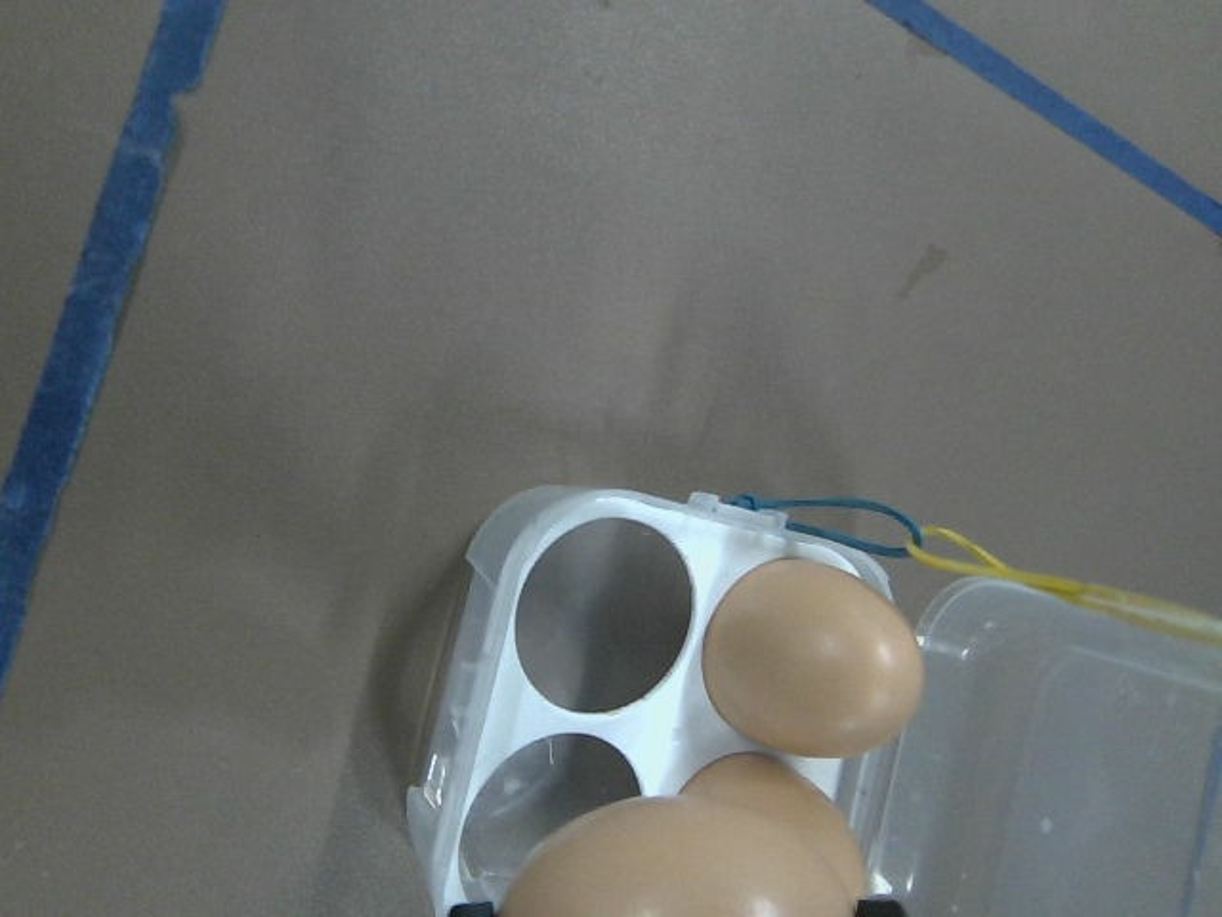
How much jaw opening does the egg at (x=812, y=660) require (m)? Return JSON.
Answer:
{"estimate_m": 0.047}
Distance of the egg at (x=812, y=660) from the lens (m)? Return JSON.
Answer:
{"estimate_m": 0.190}
